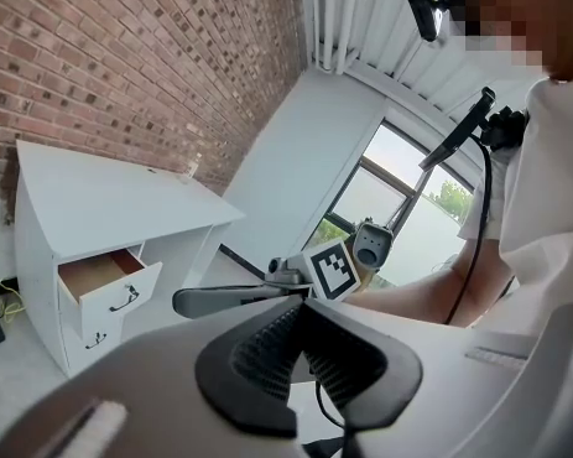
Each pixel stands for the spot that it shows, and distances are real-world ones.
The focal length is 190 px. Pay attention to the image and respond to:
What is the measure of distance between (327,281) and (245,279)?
2120 millimetres

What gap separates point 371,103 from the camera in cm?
187.3

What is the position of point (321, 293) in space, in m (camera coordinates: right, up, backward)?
(0.034, -0.065, -0.181)

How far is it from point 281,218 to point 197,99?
1525 mm

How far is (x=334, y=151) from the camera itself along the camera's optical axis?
2037mm

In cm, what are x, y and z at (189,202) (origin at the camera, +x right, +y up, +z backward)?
(-53.8, 13.9, -97.9)

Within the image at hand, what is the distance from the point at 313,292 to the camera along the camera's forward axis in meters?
0.18

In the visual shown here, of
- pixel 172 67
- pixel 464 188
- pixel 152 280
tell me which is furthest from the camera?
pixel 464 188

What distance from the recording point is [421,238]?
2340 millimetres

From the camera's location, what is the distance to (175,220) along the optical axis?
0.70m

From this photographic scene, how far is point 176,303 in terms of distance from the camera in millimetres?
161

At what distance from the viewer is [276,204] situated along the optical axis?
2.22 m

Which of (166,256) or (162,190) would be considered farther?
(166,256)

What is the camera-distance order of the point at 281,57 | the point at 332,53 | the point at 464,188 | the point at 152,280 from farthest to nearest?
the point at 464,188 > the point at 332,53 > the point at 281,57 > the point at 152,280

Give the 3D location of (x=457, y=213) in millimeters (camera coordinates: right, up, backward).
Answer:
(2619, 171, -2214)

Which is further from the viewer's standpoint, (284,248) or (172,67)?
(284,248)

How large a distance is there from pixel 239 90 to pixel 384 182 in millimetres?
2131

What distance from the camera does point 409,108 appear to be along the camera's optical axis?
1.76m

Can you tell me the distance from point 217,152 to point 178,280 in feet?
3.79

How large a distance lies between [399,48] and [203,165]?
2.31m

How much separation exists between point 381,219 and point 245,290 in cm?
266.2

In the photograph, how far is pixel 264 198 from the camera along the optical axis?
2.23m

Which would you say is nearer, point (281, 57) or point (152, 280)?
point (152, 280)
